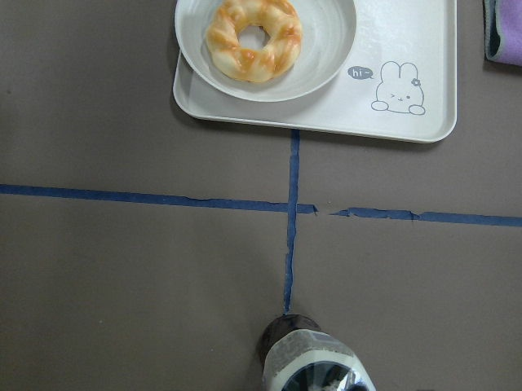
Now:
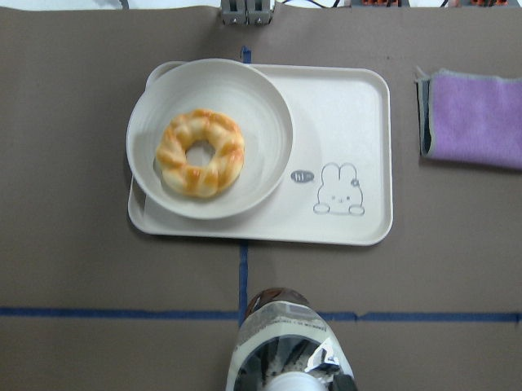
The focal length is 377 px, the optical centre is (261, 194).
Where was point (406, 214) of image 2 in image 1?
[469, 117]
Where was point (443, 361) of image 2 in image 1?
[503, 265]
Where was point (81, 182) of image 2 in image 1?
[122, 63]
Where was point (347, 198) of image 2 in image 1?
[407, 97]
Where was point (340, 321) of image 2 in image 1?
[396, 219]
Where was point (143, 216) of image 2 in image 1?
[188, 101]
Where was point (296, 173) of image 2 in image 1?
[353, 69]
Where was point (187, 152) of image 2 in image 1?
[239, 36]
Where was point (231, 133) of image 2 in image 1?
[289, 17]
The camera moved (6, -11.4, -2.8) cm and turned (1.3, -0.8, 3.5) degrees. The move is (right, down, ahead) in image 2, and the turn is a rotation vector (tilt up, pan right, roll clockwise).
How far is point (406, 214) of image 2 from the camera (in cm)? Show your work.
Same point in image 1: (469, 117)
Lens distortion: small
Without the rotation = (469, 117) rotated by (-1.3, 0.8, -3.5) degrees = (470, 113)
Parallax in y = 113 - 214 = -101 px
Pixels from centre = 113 - 194 = -81 px
Depth = (focal length × move down - pixels from centre × move ahead) / parallax = (377 × (-11.4) - (-81) × (-2.8)) / (-101) = (-4297.8 - 226.8) / (-101) = -4524.6 / (-101) = 44.8 cm
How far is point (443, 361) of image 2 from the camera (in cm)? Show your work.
Same point in image 1: (503, 265)
Lens distortion: small
Without the rotation = (503, 265) rotated by (-1.3, 0.8, -3.5) degrees = (516, 259)
Parallax in y = 259 - 361 = -102 px
Pixels from centre = 259 - 194 = 65 px
Depth = (focal length × move down - pixels from centre × move ahead) / parallax = (377 × (-11.4) - 65 × (-2.8)) / (-102) = (-4297.8 - (-182)) / (-102) = -4115.8 / (-102) = 40.4 cm
